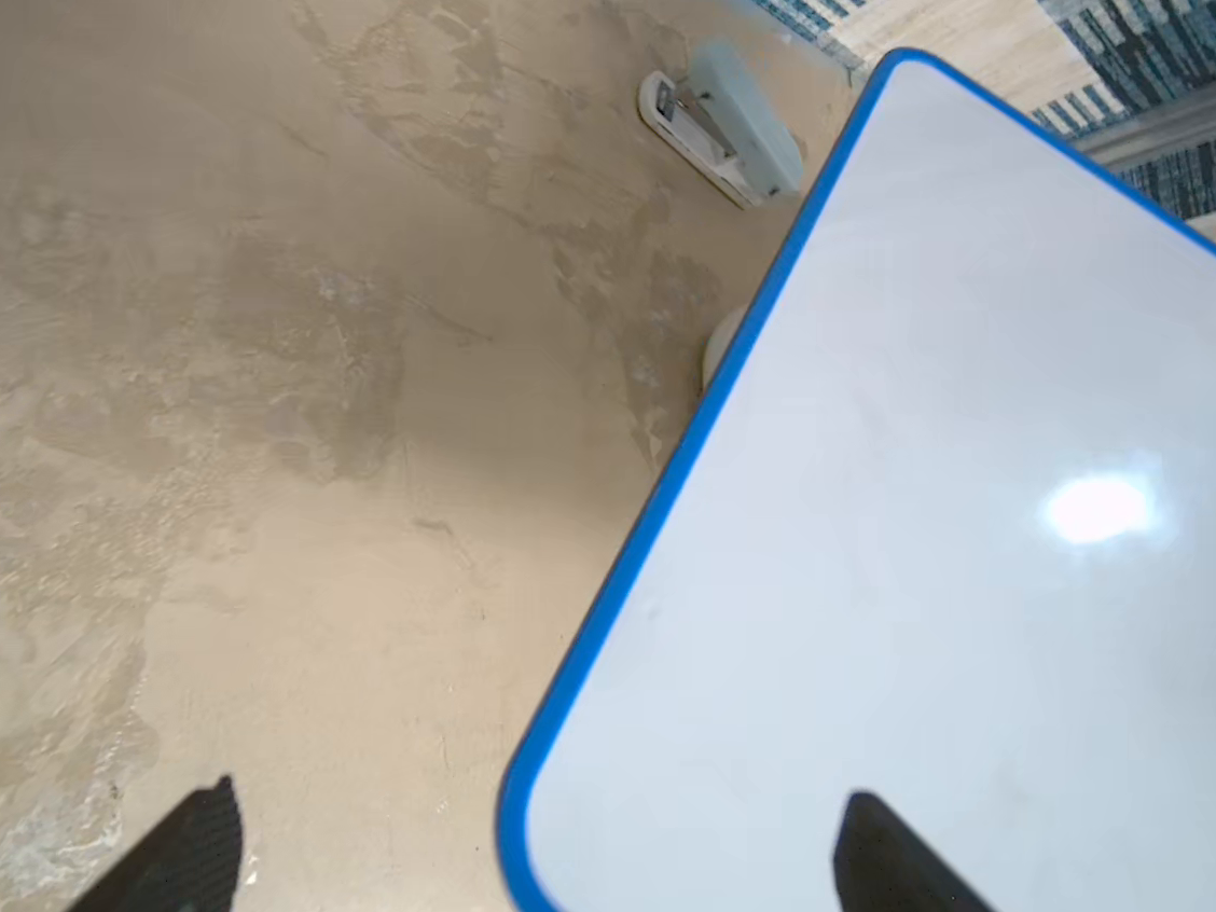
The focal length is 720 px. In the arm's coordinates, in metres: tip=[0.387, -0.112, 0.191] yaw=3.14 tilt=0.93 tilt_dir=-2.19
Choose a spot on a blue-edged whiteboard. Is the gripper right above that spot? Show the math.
Blue-edged whiteboard: pixel (1017, 513)
Spot straight below the gripper: (208, 706)
Error right in the picture ≈ 0.143 m
Error up in the picture ≈ 0.048 m
Picture right, in the arm's axes = (cos(yaw), sin(yaw)) = (cos(3.14), sin(3.14)) = (-1.000, 0.002)
Picture up, in the arm's axes = (-sin(yaw), cos(yaw)) = (-0.002, -1.000)
Move = error right × picture right + error up × picture up = 0.143 × (-1.000, 0.002) + 0.048 × (-0.002, -1.000) = (-0.143, -0.048) m
Target = tip + move = (0.387, -0.112) + (-0.143, -0.048) = (0.244, -0.160) m
Length of the move = √((-0.143)² + (-0.048)²) = 0.151 m
Lined up (within 0.02 m)? 0.151 ≥ 0.02, so no
